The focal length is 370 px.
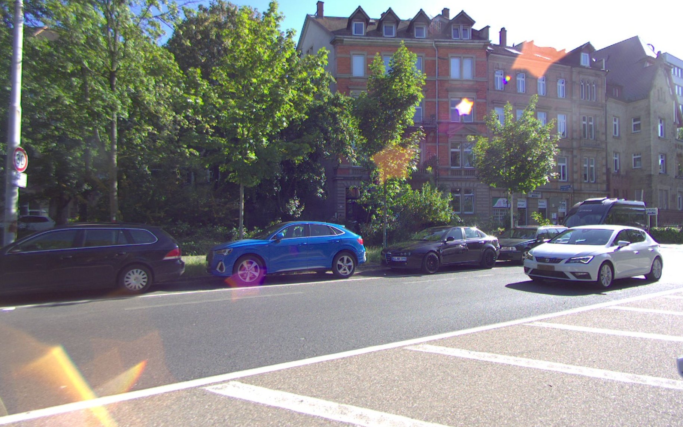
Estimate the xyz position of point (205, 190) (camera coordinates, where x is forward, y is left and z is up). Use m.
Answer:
(18.19, 6.74, 1.11)

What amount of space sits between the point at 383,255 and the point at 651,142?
40148mm

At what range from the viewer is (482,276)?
371 inches

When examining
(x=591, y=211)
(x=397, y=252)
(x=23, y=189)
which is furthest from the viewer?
(x=591, y=211)

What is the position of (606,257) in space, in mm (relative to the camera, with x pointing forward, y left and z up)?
(8772, -6246, -996)

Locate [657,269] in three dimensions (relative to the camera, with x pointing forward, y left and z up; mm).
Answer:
(10223, -8672, -1475)

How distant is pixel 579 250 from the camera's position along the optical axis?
893 cm

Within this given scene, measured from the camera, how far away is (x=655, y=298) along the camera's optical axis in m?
6.71

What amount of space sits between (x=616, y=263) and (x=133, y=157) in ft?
57.3

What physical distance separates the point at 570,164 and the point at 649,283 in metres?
31.2

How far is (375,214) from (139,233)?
12.1m

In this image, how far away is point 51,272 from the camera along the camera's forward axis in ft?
23.3

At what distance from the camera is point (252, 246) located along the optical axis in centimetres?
943

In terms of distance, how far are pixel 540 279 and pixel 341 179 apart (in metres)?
23.1

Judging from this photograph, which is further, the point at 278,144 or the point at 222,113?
the point at 278,144

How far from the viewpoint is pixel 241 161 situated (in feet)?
35.9

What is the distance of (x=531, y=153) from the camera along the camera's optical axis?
18.3 m

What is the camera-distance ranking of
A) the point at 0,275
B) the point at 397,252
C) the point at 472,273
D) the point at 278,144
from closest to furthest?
the point at 0,275
the point at 472,273
the point at 397,252
the point at 278,144

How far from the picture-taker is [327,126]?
60.3 ft

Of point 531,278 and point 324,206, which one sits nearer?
point 531,278

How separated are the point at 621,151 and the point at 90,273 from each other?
46368mm

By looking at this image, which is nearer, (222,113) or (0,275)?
(0,275)

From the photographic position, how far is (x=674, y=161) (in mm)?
47755
